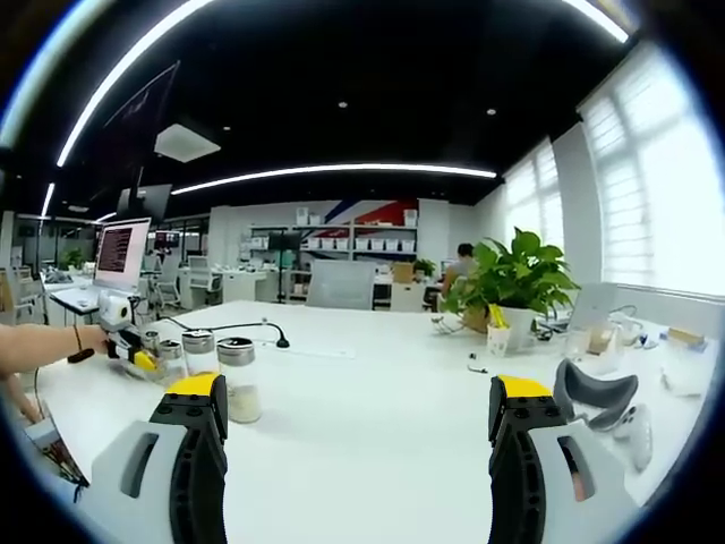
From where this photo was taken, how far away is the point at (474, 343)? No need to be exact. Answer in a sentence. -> The z-distance from the camera to the point at (474, 343) is 0.7 m.
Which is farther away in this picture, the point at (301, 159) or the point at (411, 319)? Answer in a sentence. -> Between the point at (301, 159) and the point at (411, 319), the one lying at greater depth is the point at (301, 159).
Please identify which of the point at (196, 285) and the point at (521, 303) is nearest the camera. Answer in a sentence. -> Looking at the point at (196, 285) and the point at (521, 303), what sits nearer the lens is the point at (521, 303).
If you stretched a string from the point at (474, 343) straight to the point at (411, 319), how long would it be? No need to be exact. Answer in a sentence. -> The distance separating the point at (474, 343) and the point at (411, 319) is roughly 0.4 m.
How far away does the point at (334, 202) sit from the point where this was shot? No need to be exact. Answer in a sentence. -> Along the camera's viewing axis, the point at (334, 202) is 5.5 m out.
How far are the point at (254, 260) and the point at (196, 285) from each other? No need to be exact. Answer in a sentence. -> The 3D distance between the point at (254, 260) and the point at (196, 285) comes to 2.2 m.
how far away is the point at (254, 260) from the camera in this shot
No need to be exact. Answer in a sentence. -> Along the camera's viewing axis, the point at (254, 260) is 5.4 m out.
